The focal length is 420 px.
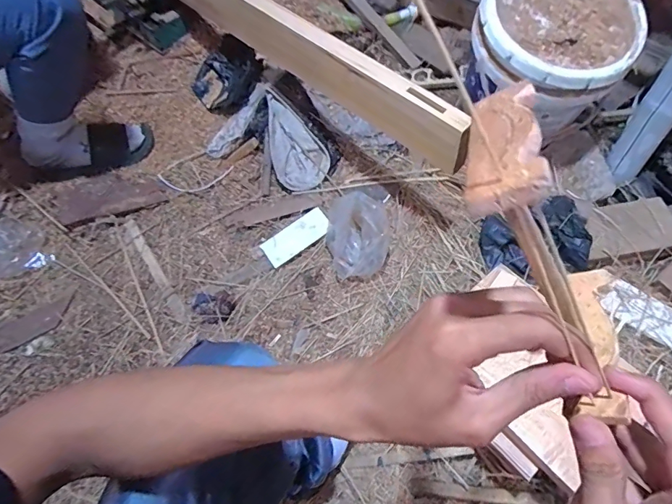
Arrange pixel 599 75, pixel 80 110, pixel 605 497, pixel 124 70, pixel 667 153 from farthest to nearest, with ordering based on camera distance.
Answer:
pixel 124 70 > pixel 80 110 > pixel 667 153 > pixel 599 75 > pixel 605 497

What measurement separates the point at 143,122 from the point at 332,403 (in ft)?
3.430

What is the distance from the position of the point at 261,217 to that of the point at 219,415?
28.92 inches

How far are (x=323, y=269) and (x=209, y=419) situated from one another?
0.657 metres

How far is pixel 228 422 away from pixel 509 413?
0.163 m

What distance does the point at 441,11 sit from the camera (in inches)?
43.86

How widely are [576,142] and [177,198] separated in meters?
0.906

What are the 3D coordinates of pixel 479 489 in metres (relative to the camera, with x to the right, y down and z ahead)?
(0.242, 0.398, 0.695)

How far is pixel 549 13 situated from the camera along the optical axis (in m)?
0.749

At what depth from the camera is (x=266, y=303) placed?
890 mm

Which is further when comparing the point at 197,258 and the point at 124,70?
the point at 124,70

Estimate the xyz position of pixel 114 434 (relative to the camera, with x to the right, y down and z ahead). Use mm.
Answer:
(-139, 115, 277)

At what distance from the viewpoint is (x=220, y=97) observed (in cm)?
107.1

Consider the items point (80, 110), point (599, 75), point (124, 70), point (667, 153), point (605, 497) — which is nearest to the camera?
point (605, 497)

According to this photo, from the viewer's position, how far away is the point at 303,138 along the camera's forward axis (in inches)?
39.14

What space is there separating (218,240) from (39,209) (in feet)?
1.301

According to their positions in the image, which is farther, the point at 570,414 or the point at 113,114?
the point at 113,114

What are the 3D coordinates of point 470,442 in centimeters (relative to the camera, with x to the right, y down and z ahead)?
(6.5, 9.1, 20.0)

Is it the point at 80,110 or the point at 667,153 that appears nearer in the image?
the point at 667,153

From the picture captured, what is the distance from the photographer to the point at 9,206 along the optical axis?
38.60 inches

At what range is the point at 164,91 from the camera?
1.121 m

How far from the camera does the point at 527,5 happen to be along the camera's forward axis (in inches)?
29.62

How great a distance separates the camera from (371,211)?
0.833 metres
